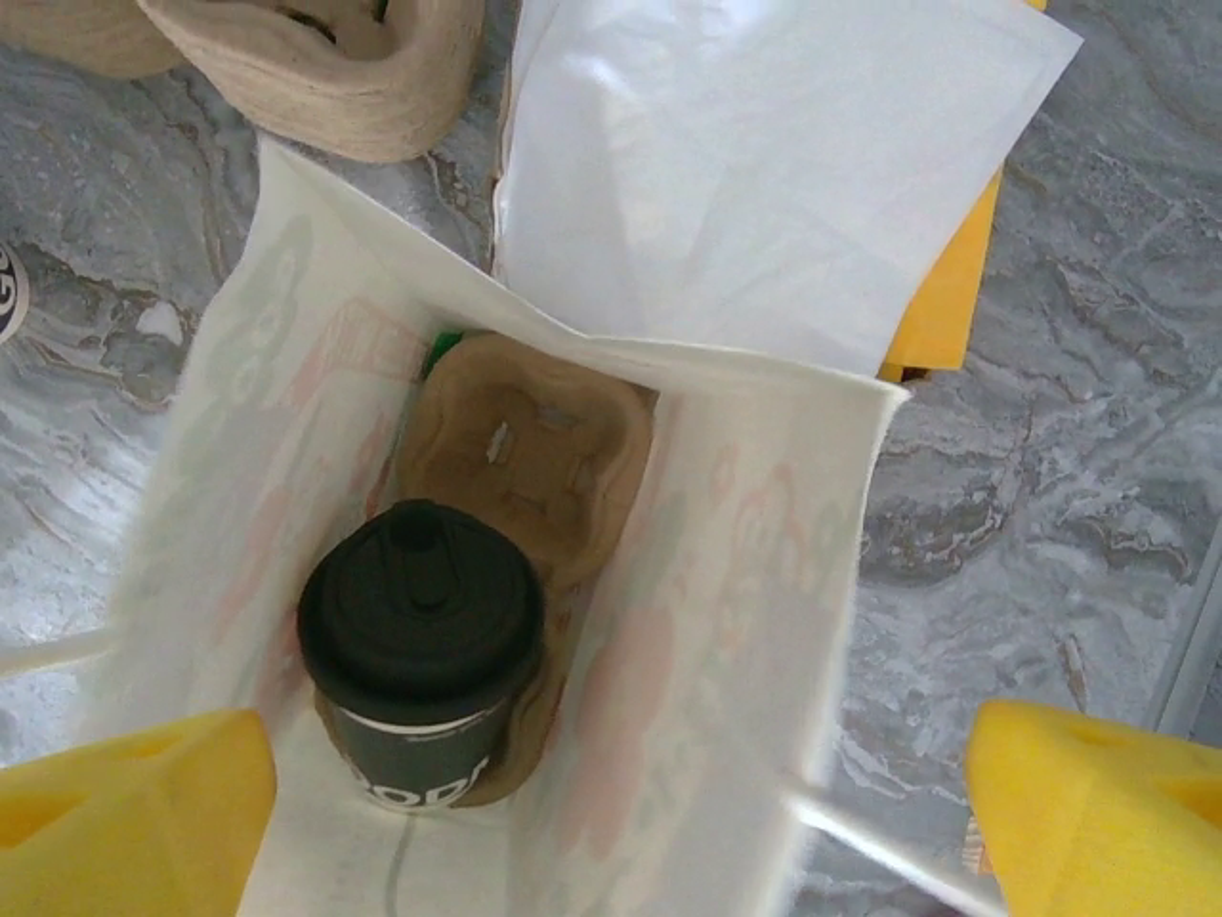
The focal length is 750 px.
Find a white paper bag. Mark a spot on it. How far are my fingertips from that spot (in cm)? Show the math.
Where the fingertips would meet: pixel (621, 741), depth ≈ 9.3 cm
White paper bag: pixel (739, 172), depth ≈ 33.9 cm
Forward = object depth - fingertip depth = 33.9 - 9.3 = 24.6 cm
Right of the fingertips ≈ 5.7 cm
Down from the fingertips ≈ -16.6 cm
Straight-line distance = sqrt(forward^2 + right^2 + down^2) = sqrt(24.6^2 + 5.7^2 + (-16.6)^2) = 30.2 cm
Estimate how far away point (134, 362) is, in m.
0.354
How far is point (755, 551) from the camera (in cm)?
17.2
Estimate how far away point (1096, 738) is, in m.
0.079
